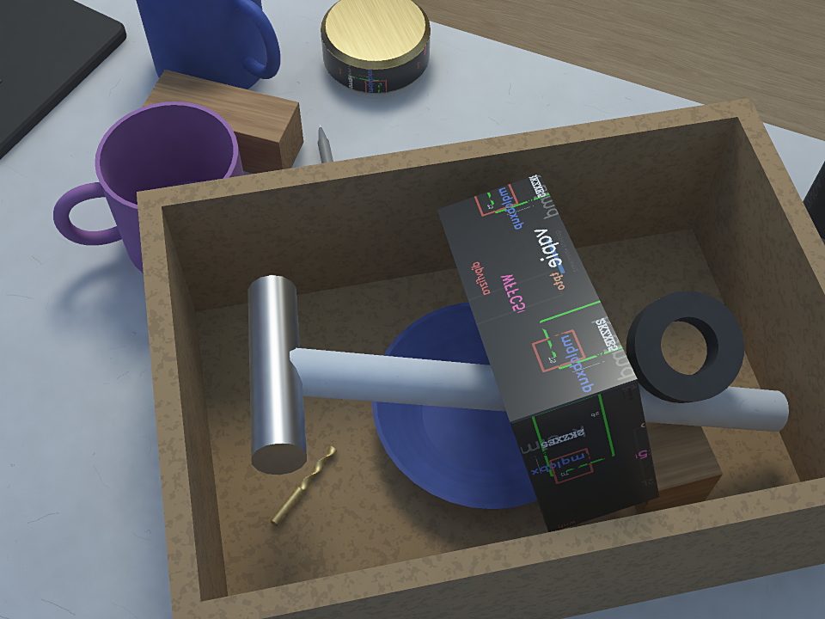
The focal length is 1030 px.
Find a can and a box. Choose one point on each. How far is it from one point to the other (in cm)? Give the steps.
Can: pixel (375, 44), depth ≈ 78.5 cm
Box: pixel (552, 354), depth ≈ 50.6 cm
Offset across the image ≈ 24.3 cm
Depth offset = 78.5 - 50.6 = 27.9 cm
Total distance = √(offset across the image² + depth offset²) = √(24.3² + 27.9²) = 37.0 cm
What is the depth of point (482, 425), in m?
0.650
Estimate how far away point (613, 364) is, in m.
0.492
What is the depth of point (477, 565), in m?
0.488
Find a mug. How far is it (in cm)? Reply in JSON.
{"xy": [211, 39], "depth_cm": 74.9}
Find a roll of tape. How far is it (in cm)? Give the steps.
Location: (716, 337)
Edge pixels: (662, 297), (709, 398)
Span in pixels = √((709 - 662)² + (398 - 297)²) = 111 px
True span ≈ 6.1 cm
Distance = focal length × true span / span in pixels = 1030 × 6.1 / 111 = 56.6 cm
